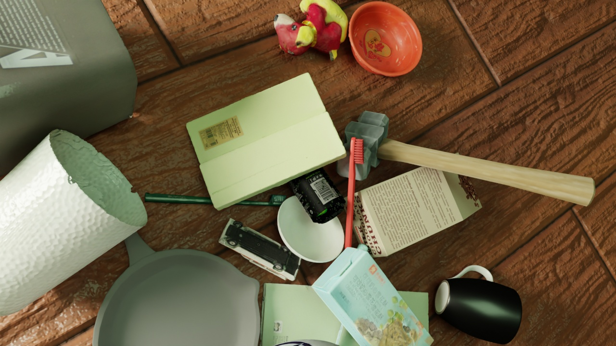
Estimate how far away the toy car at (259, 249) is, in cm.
58.7
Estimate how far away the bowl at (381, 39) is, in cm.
71.7
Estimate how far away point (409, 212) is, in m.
0.63
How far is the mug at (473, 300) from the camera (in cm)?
65.9
